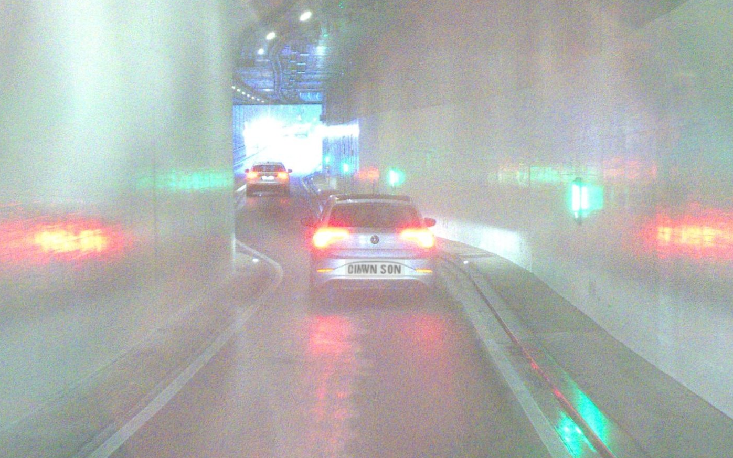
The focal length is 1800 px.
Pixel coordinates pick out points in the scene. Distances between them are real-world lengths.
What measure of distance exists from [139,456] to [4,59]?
2629 mm

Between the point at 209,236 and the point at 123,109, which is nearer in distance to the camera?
the point at 123,109

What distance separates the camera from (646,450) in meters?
11.4

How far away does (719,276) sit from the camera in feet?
43.4

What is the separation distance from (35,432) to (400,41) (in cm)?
3699

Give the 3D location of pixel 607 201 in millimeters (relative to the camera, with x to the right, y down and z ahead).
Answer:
(2713, -303, 20171)

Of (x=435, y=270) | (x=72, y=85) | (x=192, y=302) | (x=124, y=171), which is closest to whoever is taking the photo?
(x=72, y=85)

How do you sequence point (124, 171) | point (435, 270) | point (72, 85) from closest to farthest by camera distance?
1. point (72, 85)
2. point (124, 171)
3. point (435, 270)

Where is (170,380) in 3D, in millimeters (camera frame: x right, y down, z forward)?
(-1675, 1283, 15393)

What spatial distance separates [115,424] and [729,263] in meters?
4.47

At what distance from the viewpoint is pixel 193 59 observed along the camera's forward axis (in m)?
21.9

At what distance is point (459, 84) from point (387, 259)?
18.1 metres

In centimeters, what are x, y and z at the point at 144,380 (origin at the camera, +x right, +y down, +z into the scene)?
(-187, 126, 1513)

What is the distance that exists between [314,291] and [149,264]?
5.78 metres

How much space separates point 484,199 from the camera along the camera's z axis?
3779 cm

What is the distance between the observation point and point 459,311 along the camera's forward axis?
2282 centimetres

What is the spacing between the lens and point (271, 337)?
1946 cm

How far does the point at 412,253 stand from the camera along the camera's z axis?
23063mm

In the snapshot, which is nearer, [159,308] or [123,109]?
[123,109]

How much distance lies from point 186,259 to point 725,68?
9.02 m

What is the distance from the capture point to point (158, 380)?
1535 centimetres

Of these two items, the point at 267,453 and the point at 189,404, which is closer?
the point at 267,453

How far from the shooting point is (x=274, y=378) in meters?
15.9
